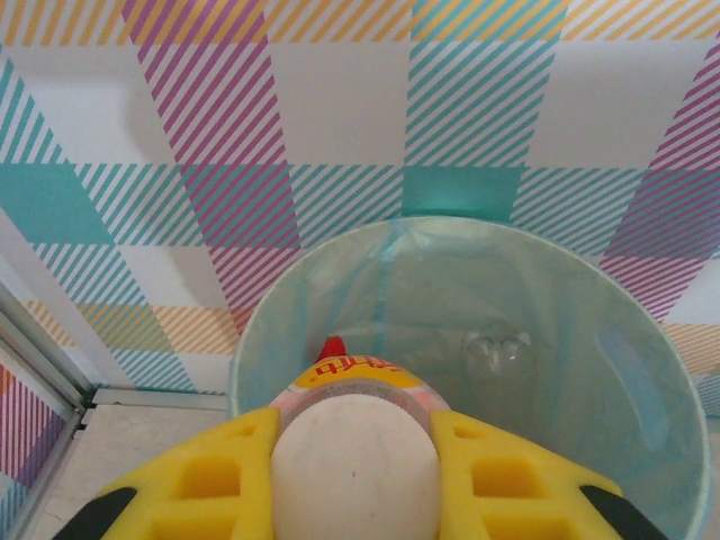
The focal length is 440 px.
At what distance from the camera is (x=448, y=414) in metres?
0.087

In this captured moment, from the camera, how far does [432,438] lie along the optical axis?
8.5cm

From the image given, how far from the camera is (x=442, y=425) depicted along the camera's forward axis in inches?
3.26

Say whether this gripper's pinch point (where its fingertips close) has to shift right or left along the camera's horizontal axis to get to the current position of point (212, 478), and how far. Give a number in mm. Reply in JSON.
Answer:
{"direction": "left", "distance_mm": 24}

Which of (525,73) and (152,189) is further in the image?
(152,189)

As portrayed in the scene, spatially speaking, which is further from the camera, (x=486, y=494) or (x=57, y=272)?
(x=57, y=272)

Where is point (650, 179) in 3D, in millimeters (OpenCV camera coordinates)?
(218, -68, 321)

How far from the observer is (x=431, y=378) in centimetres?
41.2

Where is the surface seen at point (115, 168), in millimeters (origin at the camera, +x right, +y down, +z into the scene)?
(-189, -82, 347)

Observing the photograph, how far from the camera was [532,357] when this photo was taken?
1.208 ft

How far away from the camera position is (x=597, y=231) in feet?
1.178

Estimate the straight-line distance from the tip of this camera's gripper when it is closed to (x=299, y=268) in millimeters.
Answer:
240

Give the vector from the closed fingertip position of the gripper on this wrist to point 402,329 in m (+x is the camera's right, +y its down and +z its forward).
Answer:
(0.043, 0.017, 0.309)

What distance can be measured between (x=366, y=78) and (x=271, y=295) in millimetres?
158

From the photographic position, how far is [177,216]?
0.379m

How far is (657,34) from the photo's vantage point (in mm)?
253

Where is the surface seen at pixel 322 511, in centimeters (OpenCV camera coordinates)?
(-0.5, 4.1, 7.5)

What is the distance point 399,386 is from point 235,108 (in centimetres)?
27.0

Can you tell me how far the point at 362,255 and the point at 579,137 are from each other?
0.176 m

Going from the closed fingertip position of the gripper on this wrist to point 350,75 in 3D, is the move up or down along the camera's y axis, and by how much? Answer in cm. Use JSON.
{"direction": "up", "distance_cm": 16.1}

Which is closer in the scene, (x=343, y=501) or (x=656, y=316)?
(x=343, y=501)

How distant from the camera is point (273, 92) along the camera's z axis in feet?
0.968

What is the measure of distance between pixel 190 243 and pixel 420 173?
0.215 metres

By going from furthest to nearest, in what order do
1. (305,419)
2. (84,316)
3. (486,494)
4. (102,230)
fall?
1. (84,316)
2. (102,230)
3. (305,419)
4. (486,494)

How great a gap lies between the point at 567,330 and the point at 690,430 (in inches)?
4.11

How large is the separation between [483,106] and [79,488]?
573 mm

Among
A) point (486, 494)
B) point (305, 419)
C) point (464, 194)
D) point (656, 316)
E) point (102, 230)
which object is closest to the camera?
point (486, 494)
